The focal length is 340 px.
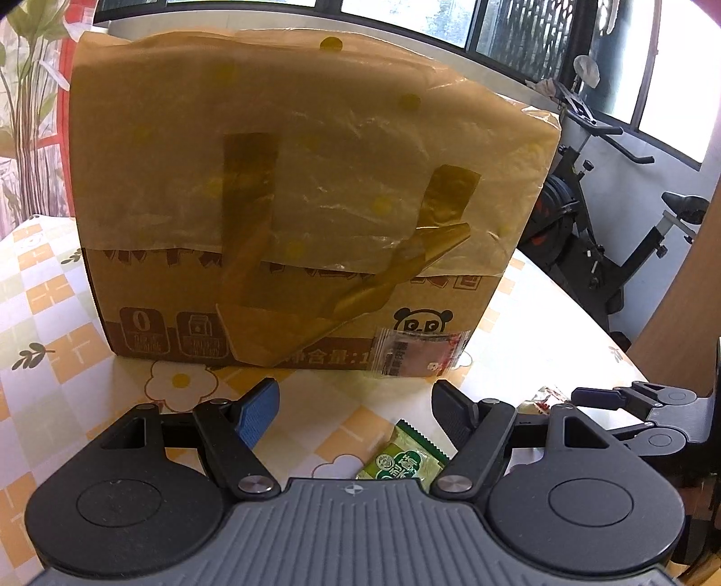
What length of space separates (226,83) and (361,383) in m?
0.22

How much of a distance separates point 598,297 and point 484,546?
1.48 meters

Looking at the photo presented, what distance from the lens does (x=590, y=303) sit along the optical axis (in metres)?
1.19

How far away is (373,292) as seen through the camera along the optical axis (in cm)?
20.0

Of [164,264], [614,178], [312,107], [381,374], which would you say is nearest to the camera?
[312,107]

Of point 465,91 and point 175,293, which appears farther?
point 175,293

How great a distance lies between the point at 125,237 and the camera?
0.16 m

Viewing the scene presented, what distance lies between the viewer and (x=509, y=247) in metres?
0.21

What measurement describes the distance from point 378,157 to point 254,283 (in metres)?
0.10

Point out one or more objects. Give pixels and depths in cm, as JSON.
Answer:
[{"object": "cardboard box", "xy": [306, 203], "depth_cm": 16.7}, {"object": "green packet", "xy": [400, 459], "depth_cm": 18.7}]

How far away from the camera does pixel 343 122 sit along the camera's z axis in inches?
5.72

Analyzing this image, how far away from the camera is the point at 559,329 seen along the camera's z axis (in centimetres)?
37.6

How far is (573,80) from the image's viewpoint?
51.97 inches

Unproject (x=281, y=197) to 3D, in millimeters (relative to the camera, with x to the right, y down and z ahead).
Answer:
(-37, -56, 163)

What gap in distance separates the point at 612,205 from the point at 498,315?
4.797 feet

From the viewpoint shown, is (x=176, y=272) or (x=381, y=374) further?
(x=381, y=374)

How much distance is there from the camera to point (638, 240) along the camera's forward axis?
1.11 meters

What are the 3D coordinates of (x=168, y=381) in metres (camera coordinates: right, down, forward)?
(-0.135, 0.055, 0.213)
